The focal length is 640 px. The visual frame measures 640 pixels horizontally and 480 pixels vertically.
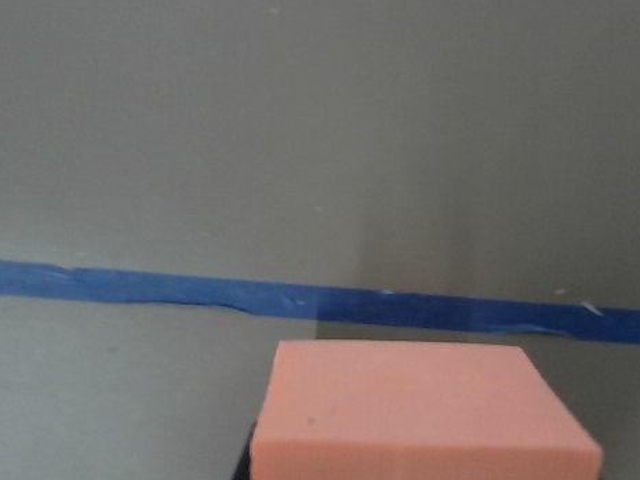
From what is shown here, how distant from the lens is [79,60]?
176 millimetres

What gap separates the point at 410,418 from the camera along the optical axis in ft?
0.408

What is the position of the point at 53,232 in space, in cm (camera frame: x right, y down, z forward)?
(-7.4, -0.2, 18.3)

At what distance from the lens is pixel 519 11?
0.548ft

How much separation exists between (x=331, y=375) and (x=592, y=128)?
0.097 meters

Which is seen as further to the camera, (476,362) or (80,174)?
(80,174)

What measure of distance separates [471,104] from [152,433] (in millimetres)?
130

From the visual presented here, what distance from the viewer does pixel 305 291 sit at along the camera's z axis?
180 millimetres

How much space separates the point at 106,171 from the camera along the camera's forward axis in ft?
0.589

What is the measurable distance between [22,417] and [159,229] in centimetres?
6.8

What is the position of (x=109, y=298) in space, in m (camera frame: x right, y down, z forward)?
(-0.059, 0.016, 0.184)

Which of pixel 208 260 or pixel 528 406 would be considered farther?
pixel 208 260

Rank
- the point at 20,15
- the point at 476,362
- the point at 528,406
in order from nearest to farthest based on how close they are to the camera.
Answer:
the point at 528,406 → the point at 476,362 → the point at 20,15

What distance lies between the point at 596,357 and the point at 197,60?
138 millimetres

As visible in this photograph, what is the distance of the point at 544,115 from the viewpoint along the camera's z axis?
17.0cm

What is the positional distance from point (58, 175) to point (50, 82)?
26mm

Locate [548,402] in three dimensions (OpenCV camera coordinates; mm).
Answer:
(49, 35, 136)

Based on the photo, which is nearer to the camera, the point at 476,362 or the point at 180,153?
the point at 476,362

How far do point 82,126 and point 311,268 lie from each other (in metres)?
0.074

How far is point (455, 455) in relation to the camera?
0.375 ft

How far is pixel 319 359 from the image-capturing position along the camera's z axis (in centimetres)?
15.4

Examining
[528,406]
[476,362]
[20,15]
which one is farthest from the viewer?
[20,15]

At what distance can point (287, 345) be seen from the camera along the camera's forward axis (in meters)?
0.163
